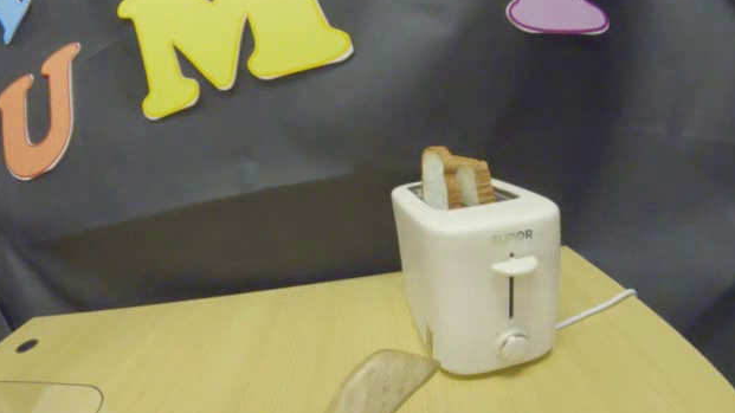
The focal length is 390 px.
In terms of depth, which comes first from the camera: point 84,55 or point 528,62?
point 528,62
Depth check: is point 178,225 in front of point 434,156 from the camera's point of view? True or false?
False.
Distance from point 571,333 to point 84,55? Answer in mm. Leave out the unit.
927
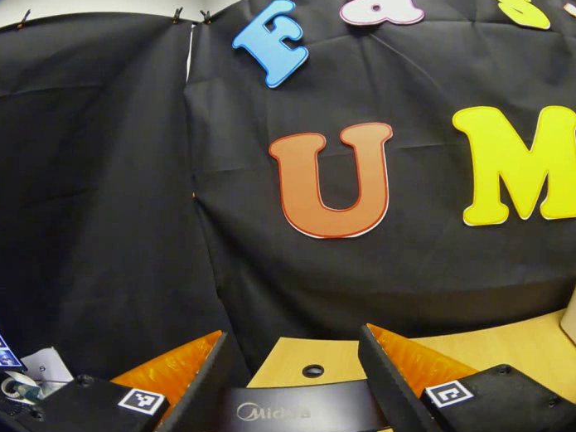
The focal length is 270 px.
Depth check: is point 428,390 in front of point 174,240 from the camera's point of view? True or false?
True.
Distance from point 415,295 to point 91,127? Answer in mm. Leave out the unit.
995
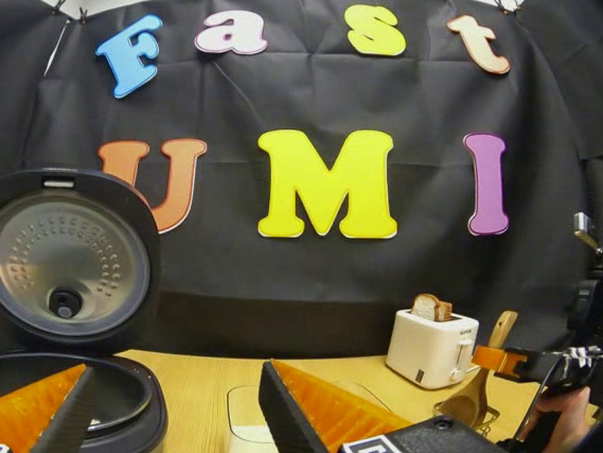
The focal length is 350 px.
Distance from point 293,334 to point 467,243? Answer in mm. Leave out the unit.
492
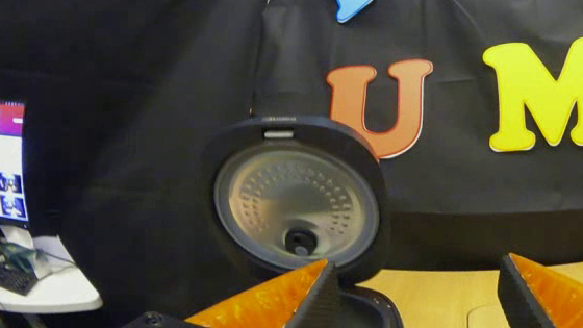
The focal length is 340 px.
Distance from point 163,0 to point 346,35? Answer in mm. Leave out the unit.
616
